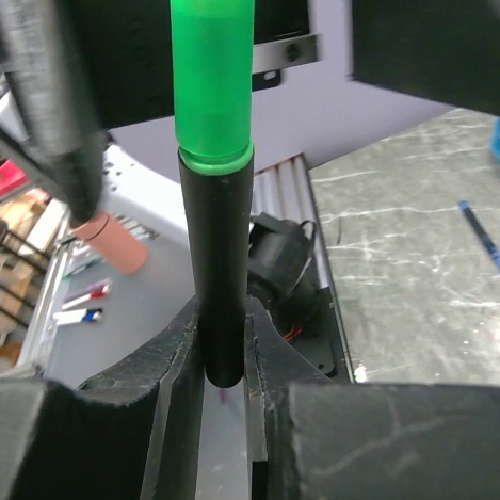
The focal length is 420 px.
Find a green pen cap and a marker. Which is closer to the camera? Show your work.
Green pen cap: pixel (212, 36), depth ≈ 6.8 cm
Marker: pixel (79, 315), depth ≈ 74.0 cm
Comparison: 6.8 < 74.0
Answer: green pen cap
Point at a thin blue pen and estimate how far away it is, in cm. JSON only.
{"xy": [486, 242], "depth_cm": 46.9}
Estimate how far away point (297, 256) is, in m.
0.437
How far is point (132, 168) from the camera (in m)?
0.462
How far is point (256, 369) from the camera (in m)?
0.082
